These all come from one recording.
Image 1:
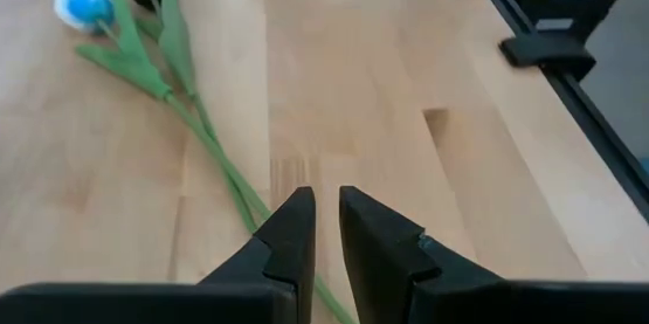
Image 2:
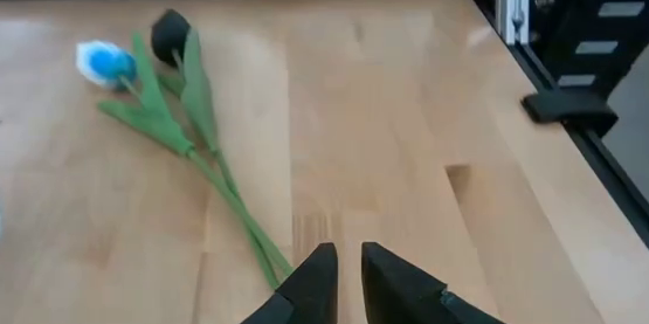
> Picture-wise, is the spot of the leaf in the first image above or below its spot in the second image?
Above
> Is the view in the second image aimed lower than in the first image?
No
